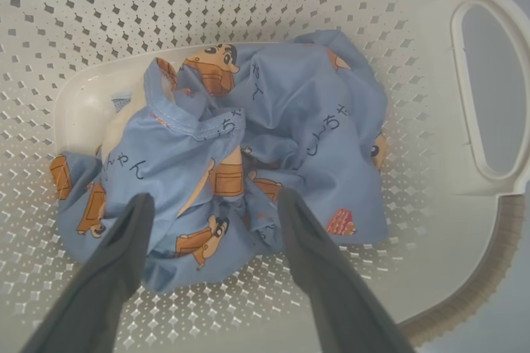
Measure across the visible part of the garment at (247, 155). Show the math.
Physical size ≈ 22.2 cm
Opposite edges: (60, 198), (381, 126)
Apparent size = √((381 - 60)² + (198 - 126)²) = 329 px
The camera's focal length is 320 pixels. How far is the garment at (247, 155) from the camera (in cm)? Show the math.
Depth = focal length · physical size / apparent size = 320 · 22.2 / 329 = 21.6 cm
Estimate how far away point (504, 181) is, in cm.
15.5
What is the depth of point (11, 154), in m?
0.187
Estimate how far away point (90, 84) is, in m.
0.249
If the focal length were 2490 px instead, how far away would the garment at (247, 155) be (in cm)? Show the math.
Depth = focal length · physical size / apparent size = 2490 · 22.2 / 329 = 168.0 cm
